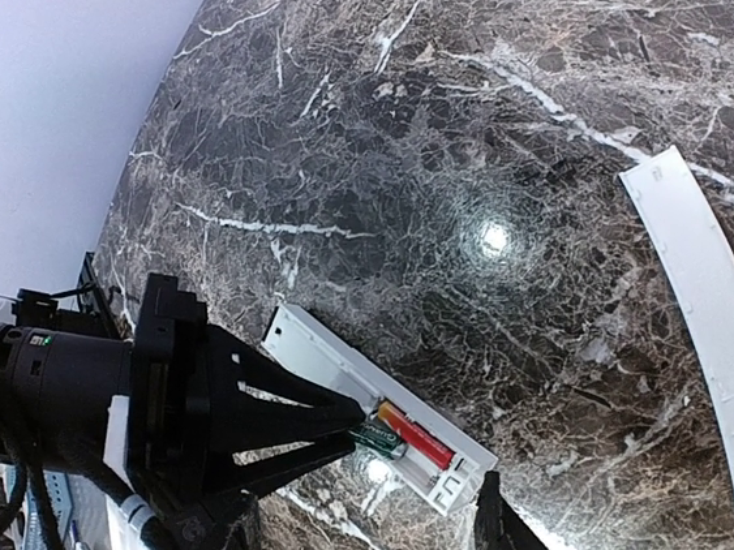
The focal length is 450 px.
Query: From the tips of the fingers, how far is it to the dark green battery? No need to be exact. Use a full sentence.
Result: The dark green battery sits 4 inches from the gripper's fingertips.
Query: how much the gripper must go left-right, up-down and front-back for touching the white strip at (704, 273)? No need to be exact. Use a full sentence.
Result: The gripper-frame move from the fingertips to the white strip at (704, 273) is 5 inches right, 1 inch up and 3 inches forward.
